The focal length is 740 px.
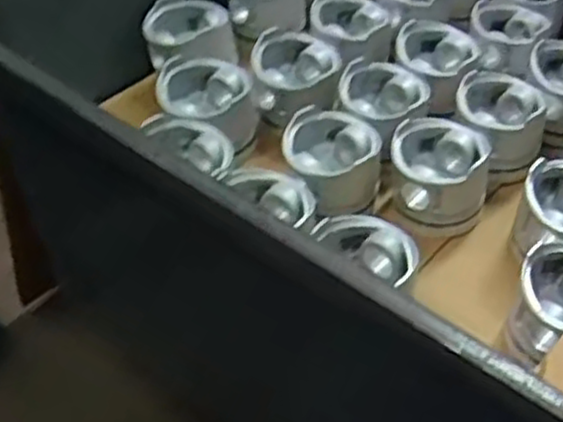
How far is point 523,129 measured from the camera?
32.39 inches

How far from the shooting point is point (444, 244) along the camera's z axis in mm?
795

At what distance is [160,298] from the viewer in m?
0.94

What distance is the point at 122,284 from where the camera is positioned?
0.97m

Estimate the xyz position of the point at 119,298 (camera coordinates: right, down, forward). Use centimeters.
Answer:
(-19.8, 11.2, 98.2)

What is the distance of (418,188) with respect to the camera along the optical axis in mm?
781

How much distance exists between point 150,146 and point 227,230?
100 mm

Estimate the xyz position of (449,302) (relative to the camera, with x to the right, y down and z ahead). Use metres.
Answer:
(0.180, 0.097, 0.767)

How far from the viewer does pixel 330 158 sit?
0.87m

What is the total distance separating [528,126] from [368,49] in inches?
12.50

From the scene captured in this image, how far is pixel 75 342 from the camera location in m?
1.44

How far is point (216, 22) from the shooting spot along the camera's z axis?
982 mm

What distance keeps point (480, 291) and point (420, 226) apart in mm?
98

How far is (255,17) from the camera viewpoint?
3.376 feet

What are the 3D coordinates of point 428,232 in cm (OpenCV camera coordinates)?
(16.4, 2.4, 80.2)

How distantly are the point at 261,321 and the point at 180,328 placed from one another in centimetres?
10.7
